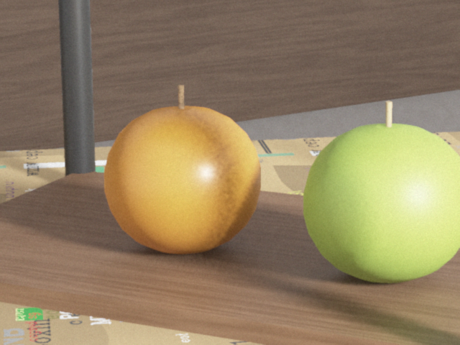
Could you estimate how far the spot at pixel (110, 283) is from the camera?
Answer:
25.2 inches
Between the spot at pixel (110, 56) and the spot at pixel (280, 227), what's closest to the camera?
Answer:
The spot at pixel (280, 227)
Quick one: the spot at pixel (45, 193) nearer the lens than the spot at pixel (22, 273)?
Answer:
No
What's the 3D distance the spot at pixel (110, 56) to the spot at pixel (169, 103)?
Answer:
10.0 inches
